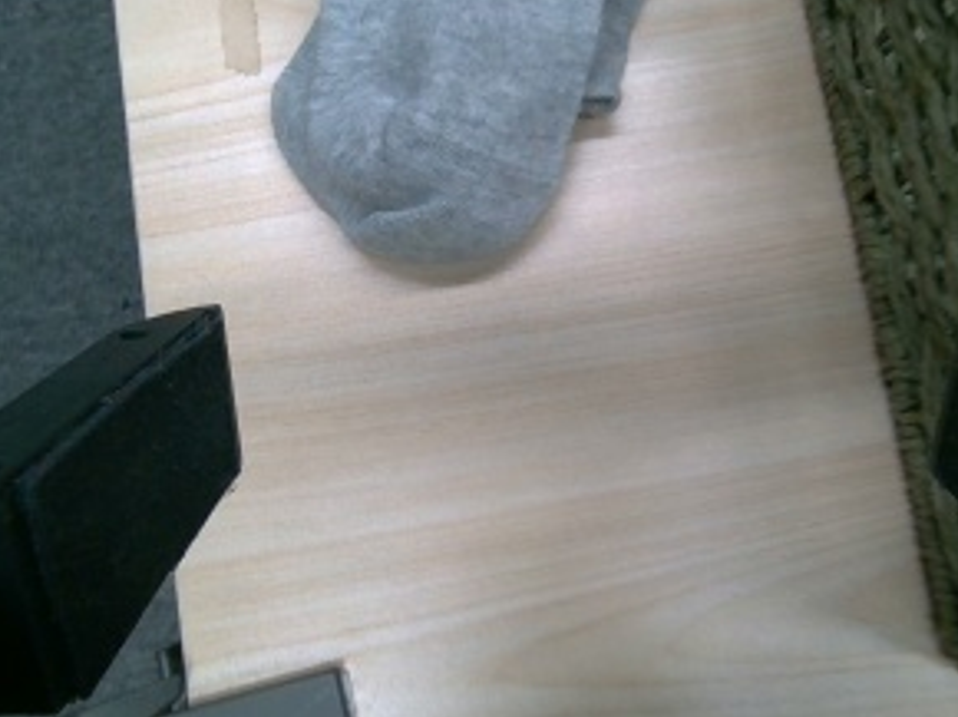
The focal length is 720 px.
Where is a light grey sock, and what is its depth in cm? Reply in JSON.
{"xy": [434, 77], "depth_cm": 14.8}
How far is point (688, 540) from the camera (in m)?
0.171
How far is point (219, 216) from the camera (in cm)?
18.1
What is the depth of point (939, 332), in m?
0.152
